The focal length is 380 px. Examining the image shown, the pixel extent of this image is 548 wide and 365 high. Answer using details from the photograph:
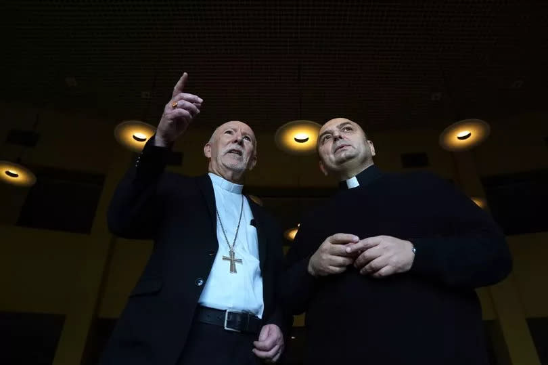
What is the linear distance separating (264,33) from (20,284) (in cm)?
515

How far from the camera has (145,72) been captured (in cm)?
571

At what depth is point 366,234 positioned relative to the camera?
1.30 m

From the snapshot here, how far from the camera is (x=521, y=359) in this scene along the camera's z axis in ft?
17.3

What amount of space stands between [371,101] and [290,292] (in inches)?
216

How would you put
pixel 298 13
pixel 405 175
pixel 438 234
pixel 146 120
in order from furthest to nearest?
1. pixel 146 120
2. pixel 298 13
3. pixel 405 175
4. pixel 438 234

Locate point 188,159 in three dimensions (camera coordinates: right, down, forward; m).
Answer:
(-1.64, -0.44, 7.36)

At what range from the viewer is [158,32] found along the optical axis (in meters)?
4.98

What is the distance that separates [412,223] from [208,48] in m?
4.61

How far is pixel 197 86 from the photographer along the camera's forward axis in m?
5.91

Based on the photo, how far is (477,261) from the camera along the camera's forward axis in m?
1.09

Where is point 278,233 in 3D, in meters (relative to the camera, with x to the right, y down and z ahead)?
(0.02, 0.24, 1.82)

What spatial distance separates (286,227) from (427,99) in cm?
352

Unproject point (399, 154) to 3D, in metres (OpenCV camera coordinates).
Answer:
(2.40, -0.54, 7.36)

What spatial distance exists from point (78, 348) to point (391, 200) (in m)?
5.49

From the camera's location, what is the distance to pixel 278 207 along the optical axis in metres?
7.44

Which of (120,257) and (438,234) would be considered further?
(120,257)

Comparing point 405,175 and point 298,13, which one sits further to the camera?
point 298,13

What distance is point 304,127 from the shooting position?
14.2ft

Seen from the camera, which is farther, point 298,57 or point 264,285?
point 298,57

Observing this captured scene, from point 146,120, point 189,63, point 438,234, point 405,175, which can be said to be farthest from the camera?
point 146,120

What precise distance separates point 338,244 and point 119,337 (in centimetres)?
75

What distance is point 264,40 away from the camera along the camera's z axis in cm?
506
